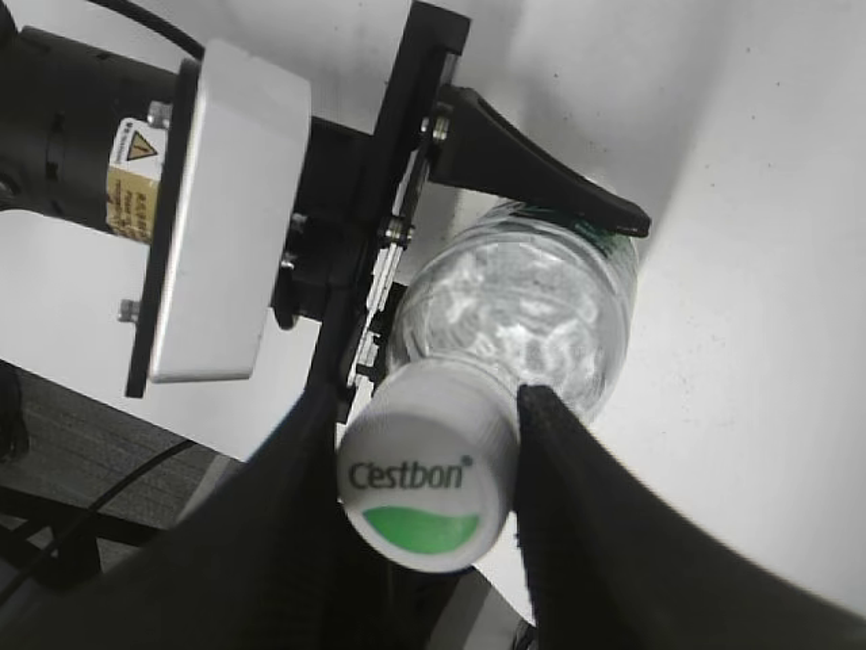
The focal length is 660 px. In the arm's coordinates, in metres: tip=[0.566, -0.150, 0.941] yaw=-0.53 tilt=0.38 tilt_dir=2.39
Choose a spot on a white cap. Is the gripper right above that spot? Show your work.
White cap: at (428, 484)
Going straight down, the gripper lands at: (429, 439)
Error right in the image ≈ 0.004 m
Error up in the image ≈ 0.000 m
Image right, in the arm's axes = (cos(yaw), sin(yaw)) = (cos(-0.53), sin(-0.53)) = (0.863, -0.506)
Image up, in the arm's axes = (-sin(yaw), cos(yaw)) = (0.506, 0.863)
Move = error right × image right + error up × image up = 0.004 × (0.863, -0.506) + 0.000 × (0.506, 0.863) = (0.003, -0.002) m
Goal = tip + move = (0.566, -0.150) + (0.003, -0.002) = (0.569, -0.152) m
Length of the move = √(0.003² + (-0.002)²) = 0.004 m
Lined up (within 0.02 m)? 0.004 < 0.02, so yes
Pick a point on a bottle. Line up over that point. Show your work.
Bottle: at (520, 317)
Going straight down, the gripper lands at: (429, 439)
Error right in the image ≈ 0.006 m
Error up in the image ≈ 0.008 m
Image right, in the arm's axes = (cos(yaw), sin(yaw)) = (cos(-0.53), sin(-0.53)) = (0.863, -0.506)
Image up, in the arm's axes = (-sin(yaw), cos(yaw)) = (0.506, 0.863)
Move = error right × image right + error up × image up = 0.006 × (0.863, -0.506) + 0.008 × (0.506, 0.863) = (0.009, 0.004) m
Goal = tip + move = (0.566, -0.150) + (0.009, 0.004) = (0.575, -0.146) m
Length of the move = √(0.009² + 0.004²) = 0.010 m
Lined up before the move (within 0.02 m)? 0.010 < 0.02, so yes
